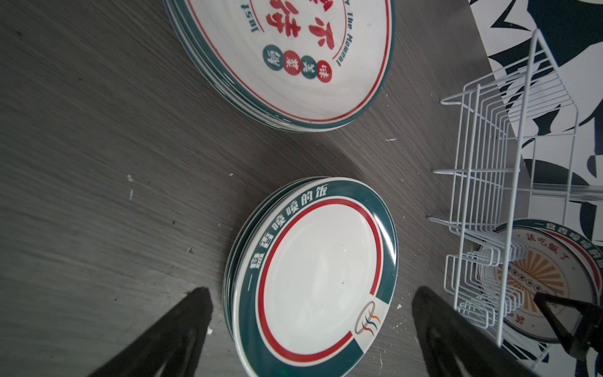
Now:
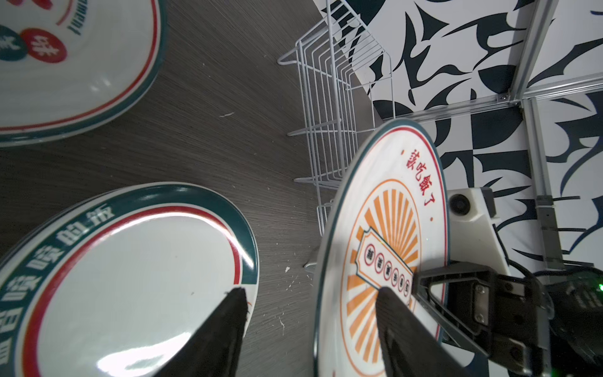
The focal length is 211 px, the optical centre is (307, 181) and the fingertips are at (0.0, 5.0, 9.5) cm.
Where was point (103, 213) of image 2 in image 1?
[322, 190]
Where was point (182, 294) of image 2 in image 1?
[337, 279]
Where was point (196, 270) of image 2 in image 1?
[348, 263]
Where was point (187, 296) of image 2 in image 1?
[339, 283]
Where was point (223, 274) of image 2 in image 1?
[365, 278]
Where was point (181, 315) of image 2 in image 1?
[332, 297]
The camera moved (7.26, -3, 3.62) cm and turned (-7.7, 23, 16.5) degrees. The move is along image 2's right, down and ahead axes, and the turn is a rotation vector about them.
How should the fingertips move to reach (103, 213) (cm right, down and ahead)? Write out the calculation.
In image 1: (322, 190)
Lens distortion: small
Corrected for the turn = (322, 190) rotated by (7.7, -23, -16.5) degrees = (233, 169)
Parallax in x = 233 - 103 = 130 px
Pixels from centre = 233 - 307 = -74 px
Depth = (focal length · move right - pixels from centre · move ahead) / parallax = (211 · 7.26 - (-74) · 3.62) / 130 = (1531.86 - (-267.88)) / 130 = 1799.74 / 130 = 13.8 cm
Right of the camera = (x - centre x) · depth / focal length = (103 - 307) · 13.8 / 211 = -13.3 cm
Down from the camera = (y - centre y) · depth / focal length = (213 - 181) · 13.8 / 211 = 2.1 cm
From the fingertips = (right, down, depth) - fingertips = (-13.3, 2.1, 13.8) - (0.0, 5.0, 9.5) = (-13.3, -2.9, 4.3) cm
Between the fingers? no
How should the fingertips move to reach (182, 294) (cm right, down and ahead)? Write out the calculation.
In image 1: (337, 279)
Lens distortion: small
Corrected for the turn = (337, 279) rotated by (7.7, -23, -16.5) degrees = (274, 247)
Parallax in x = 274 - 182 = 92 px
Pixels from centre = 274 - 307 = -33 px
Depth = (focal length · move right - pixels from centre · move ahead) / parallax = (211 · 7.26 - (-33) · 3.62) / 92 = (1531.86 - (-119.46)) / 92 = 1651.32 / 92 = 17.9 cm
Right of the camera ≈ -10.6 cm
Down from the camera ≈ 9.0 cm
From the fingertips = (right, down, depth) - fingertips = (-10.6, 9.0, 17.9) - (0.0, 5.0, 9.5) = (-10.6, 4.0, 8.4) cm
Between the fingers? no
